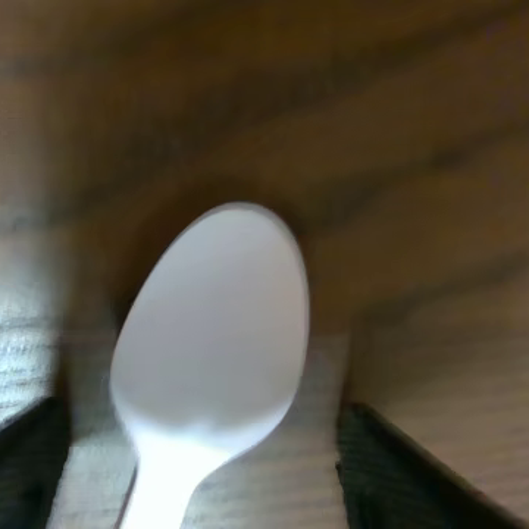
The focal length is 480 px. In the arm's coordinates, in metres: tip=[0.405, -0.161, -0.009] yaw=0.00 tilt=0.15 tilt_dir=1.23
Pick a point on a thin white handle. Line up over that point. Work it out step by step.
Thin white handle: pixel (163, 490)
Going straight down, the gripper lands at: (198, 437)
Gap right in the image ~ -0.007 m
Gap up in the image ~ -0.013 m
Image right, in the arm's axes = (cos(yaw), sin(yaw)) = (cos(0.00), sin(0.00)) = (1.000, 0.000)
Image up, in the arm's axes = (-sin(yaw), cos(yaw)) = (0.000, 1.000)
Move = gap right * image right + gap up * image up = -0.007 * (1.000, 0.000) + (-0.013) * (0.000, 1.000) = (-0.007, -0.013) m
New position = tip + move = (0.405, -0.161) + (-0.007, -0.013) = (0.398, -0.174) m
Distance to move = sqrt((-0.007)**2 + (-0.013)**2) = 0.015 m
Already lined up (within 0.02 m)? 0.015 < 0.02, so yes
